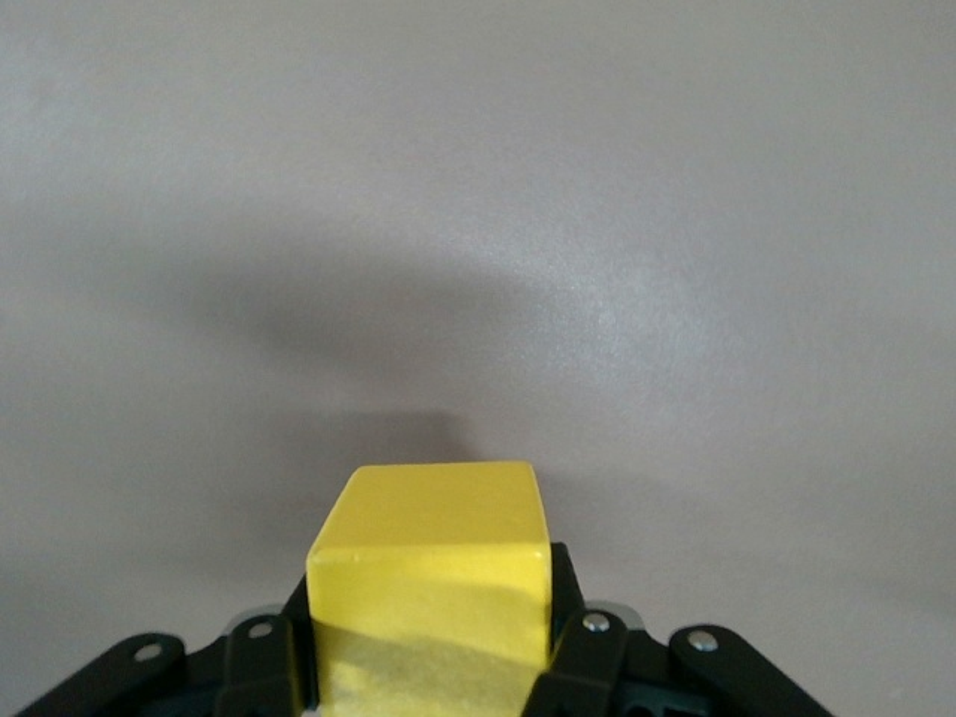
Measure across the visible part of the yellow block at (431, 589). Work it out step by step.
True size ~ 4.9 cm
Endpoints: (308, 589), (550, 589)
Size in the image = 550 - 308 = 242 px
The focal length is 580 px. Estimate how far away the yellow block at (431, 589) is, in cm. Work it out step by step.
Distance from the camera = focal length * true size / size in the image = 580 * 4.9 / 242 = 11.7 cm
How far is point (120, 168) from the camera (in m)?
0.20
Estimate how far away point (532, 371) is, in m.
0.21
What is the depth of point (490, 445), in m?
0.21
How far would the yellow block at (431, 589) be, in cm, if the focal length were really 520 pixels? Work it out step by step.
Distance from the camera = focal length * true size / size in the image = 520 * 4.9 / 242 = 10.5 cm
